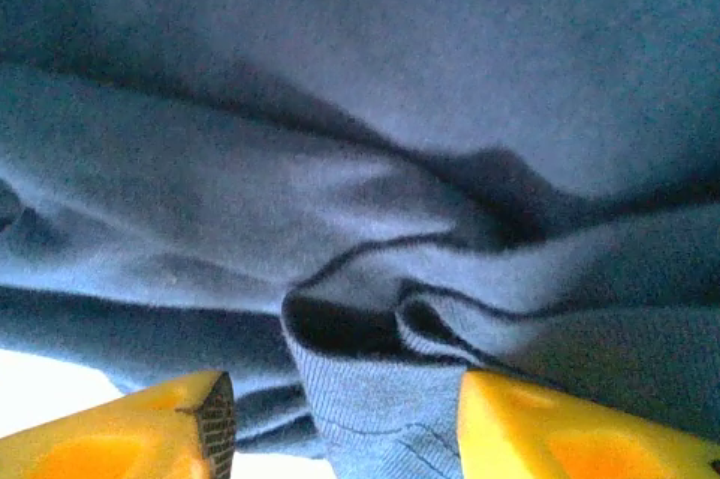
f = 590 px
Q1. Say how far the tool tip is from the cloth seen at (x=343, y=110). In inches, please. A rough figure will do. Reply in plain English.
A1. It's 2 in.

